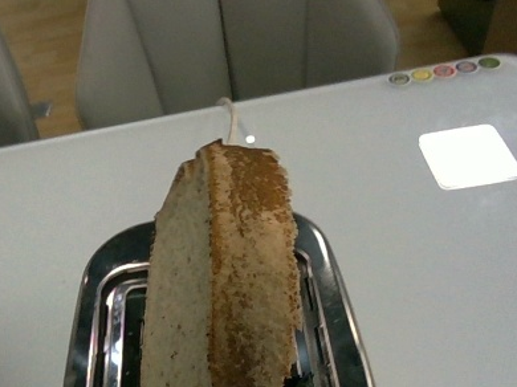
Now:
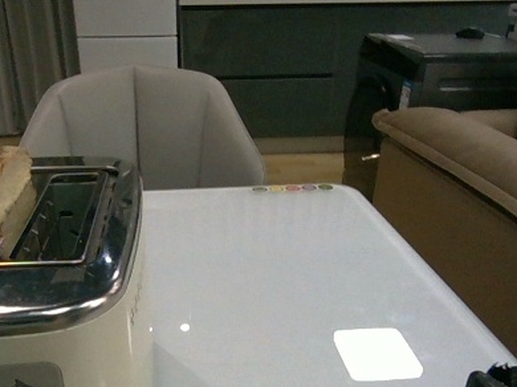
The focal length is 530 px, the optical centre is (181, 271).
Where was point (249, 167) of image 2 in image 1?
[377, 34]
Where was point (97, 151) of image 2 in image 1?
[174, 39]
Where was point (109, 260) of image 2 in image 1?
out of view
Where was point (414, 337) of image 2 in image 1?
out of view
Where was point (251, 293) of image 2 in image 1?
[425, 279]
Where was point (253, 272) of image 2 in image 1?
[420, 239]
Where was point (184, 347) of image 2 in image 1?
hidden
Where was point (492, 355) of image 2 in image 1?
out of view
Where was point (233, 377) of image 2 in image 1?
out of view
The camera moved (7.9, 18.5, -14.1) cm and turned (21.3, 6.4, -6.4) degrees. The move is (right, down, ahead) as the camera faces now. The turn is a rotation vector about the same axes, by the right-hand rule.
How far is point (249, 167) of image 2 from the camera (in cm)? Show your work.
Match in image 1: (377, 34)
Lens distortion: small
With the camera's turn undone = (377, 34) rotated by (-21.3, -6.4, 6.4) degrees = (311, 266)
Disparity in y = 266 − 167 = 99 px
Pixels from centre = 266 − 271 = -5 px
Depth = (focal length × move down − pixels from centre × move ahead) / disparity = (530 × 18.5 − (-5) × (-14.1)) / 99 = (9805 − 70.5) / 99 = 9734.5 / 99 = 98.3 cm
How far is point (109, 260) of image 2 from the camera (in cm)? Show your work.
Match in image 1: out of view, so can't triangulate
Depth ≈ 29.3 cm
